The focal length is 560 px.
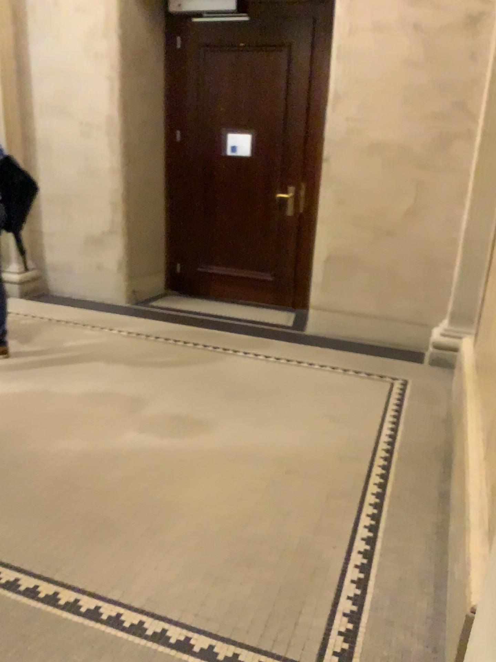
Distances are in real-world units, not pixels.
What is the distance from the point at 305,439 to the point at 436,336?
1.59 meters

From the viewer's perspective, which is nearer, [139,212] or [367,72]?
[367,72]

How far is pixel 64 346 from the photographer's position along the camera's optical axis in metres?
3.95

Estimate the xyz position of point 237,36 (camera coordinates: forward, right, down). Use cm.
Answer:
(456, -9, -240)

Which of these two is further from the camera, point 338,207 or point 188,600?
point 338,207

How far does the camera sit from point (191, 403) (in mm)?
3234

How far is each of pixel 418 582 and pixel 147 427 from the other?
1.54 metres

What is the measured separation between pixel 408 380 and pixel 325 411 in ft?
2.60

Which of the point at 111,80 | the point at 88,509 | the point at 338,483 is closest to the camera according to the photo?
the point at 88,509

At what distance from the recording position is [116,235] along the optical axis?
4781mm

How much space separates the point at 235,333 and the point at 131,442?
1741 mm

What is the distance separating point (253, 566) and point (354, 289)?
265cm

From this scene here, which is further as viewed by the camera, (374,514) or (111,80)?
(111,80)

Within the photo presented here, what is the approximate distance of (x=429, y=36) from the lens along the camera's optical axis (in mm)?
3598

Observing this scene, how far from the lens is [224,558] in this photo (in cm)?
204

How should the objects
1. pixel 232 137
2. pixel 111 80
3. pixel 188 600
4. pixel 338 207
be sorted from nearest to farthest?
pixel 188 600
pixel 338 207
pixel 111 80
pixel 232 137

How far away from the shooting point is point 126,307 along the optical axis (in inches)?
192

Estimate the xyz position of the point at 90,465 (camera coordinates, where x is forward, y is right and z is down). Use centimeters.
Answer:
(258, -73, 63)

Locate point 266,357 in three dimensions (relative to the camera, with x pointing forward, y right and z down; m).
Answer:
(3.95, 0.12, 0.20)

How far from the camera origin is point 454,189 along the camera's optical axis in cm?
381

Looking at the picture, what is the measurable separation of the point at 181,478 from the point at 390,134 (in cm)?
274

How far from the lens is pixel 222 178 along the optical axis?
16.4 feet

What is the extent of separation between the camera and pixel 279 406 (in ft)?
10.7
